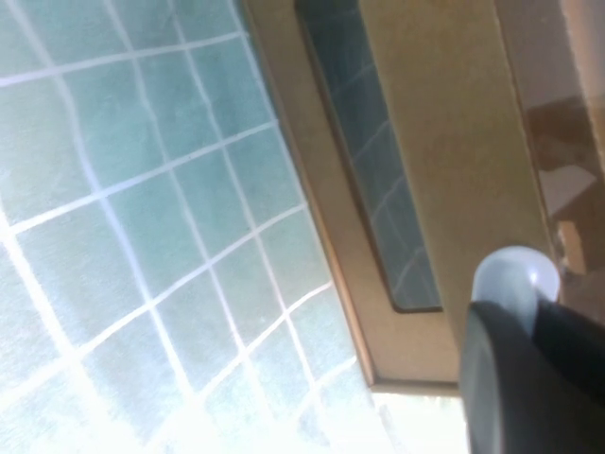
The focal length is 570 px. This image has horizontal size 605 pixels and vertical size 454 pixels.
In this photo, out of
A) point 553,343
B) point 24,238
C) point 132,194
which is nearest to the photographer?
point 553,343

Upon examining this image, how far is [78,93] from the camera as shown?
22.4 centimetres

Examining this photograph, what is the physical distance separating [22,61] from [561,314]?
0.195m

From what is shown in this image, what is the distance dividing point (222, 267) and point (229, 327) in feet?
0.095

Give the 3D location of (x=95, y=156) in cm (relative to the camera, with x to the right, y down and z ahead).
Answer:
(-7.8, -3.0, 22.6)

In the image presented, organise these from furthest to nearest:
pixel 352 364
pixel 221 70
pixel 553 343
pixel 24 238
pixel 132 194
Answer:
pixel 352 364
pixel 221 70
pixel 132 194
pixel 24 238
pixel 553 343

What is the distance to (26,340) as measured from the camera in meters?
0.194

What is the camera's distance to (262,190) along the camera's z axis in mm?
305

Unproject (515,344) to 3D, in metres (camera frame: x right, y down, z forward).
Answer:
(0.033, 0.016, 0.085)

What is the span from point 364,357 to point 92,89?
0.219 meters

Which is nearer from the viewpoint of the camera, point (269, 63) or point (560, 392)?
point (560, 392)

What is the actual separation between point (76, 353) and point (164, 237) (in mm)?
62

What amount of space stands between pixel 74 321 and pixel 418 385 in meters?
0.210

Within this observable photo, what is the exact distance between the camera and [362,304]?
0.340 meters

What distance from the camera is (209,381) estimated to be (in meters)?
0.256

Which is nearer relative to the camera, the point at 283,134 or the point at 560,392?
the point at 560,392

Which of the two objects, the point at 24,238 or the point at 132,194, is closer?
the point at 24,238

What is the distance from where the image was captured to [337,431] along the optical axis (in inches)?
12.87

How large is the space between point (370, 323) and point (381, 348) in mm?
17

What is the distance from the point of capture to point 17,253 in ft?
0.643

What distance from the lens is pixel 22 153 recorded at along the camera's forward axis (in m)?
0.202

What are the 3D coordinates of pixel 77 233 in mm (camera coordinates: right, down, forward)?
(-81, 0, 214)

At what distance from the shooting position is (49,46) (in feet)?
0.711
